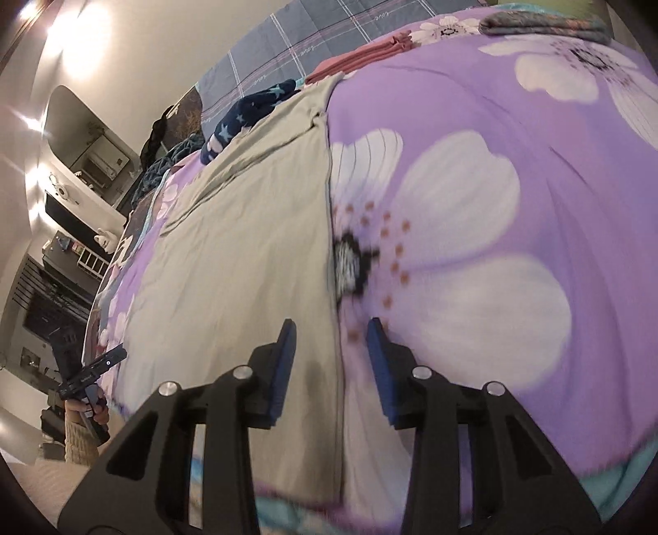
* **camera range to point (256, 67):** 35 in
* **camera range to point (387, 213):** 6 in
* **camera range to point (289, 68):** 33 in
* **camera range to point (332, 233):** 7 in
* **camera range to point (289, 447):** 4 in
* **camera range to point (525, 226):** 4 in
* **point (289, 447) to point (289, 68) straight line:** 47 in
